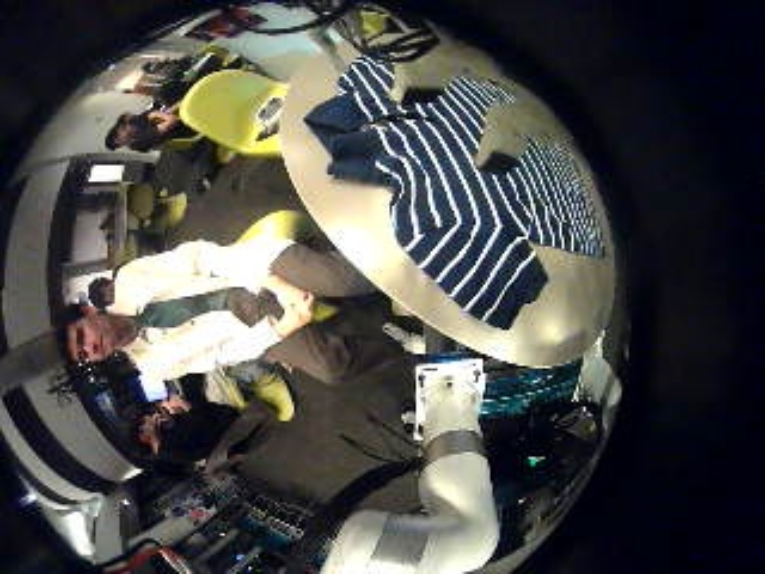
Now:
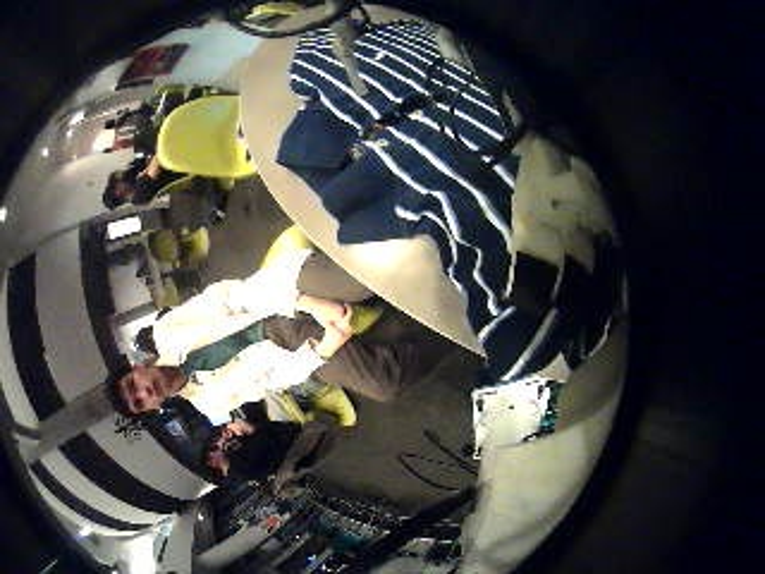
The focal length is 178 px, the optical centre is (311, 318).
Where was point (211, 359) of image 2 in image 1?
[166, 318]
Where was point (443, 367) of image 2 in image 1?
[383, 373]
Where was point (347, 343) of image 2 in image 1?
[304, 327]
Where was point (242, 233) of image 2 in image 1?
[223, 207]
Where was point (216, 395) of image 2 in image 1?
[163, 358]
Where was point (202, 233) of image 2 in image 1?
[181, 198]
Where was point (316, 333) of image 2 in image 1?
[276, 313]
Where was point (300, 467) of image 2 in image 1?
[234, 452]
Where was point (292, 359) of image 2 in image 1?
[248, 334]
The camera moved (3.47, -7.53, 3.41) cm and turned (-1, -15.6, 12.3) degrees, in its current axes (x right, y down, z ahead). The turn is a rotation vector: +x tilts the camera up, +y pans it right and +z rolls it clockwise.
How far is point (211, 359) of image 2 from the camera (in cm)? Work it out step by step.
In image 1: (166, 318)
Lens distortion: too large to triangulate
Depth ≈ 58.7 cm
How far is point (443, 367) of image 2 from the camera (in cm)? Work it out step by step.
In image 1: (383, 373)
Lens distortion: too large to triangulate
Depth ≈ 83.6 cm
